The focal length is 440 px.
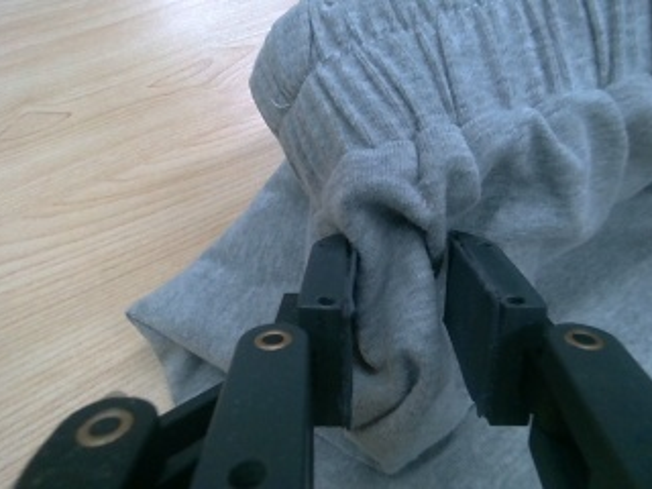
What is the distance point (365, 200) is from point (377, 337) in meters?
0.029

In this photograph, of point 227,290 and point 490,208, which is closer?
point 490,208

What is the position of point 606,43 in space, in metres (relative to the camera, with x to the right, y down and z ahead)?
(0.080, -0.057, 0.120)

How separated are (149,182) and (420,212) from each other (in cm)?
13.7

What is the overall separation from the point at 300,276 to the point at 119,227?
80mm

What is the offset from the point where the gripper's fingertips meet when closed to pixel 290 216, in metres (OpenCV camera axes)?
(-0.029, -0.017, 0.041)

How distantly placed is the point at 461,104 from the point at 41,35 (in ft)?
0.803

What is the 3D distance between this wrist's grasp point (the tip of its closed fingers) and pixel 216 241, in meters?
0.068

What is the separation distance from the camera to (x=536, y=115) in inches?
3.73

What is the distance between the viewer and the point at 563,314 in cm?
15.0

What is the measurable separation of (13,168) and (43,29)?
4.14 inches

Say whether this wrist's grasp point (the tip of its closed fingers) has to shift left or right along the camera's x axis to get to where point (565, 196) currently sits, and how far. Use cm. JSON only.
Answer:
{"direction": "right", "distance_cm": 4.0}

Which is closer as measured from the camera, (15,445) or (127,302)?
(15,445)

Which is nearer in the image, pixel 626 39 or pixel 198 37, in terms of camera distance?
pixel 626 39

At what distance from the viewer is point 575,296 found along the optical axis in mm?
153

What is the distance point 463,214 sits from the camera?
0.326 feet

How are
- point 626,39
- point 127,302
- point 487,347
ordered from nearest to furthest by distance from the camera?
point 487,347
point 626,39
point 127,302

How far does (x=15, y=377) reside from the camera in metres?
0.142

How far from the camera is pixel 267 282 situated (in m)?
0.145

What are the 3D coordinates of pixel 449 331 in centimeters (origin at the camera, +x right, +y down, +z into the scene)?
(2.7, 1.9, 9.6)

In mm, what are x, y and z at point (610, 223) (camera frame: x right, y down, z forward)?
(113, -9, 168)

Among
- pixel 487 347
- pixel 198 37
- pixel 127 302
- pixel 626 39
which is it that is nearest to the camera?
pixel 487 347

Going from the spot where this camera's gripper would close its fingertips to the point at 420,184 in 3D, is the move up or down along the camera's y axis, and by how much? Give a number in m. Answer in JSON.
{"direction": "up", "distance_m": 0.020}

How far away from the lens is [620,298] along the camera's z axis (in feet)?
0.496

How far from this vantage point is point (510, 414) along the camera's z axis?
0.244 ft

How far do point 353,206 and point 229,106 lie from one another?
0.147 metres

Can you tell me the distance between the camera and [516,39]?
0.119 meters
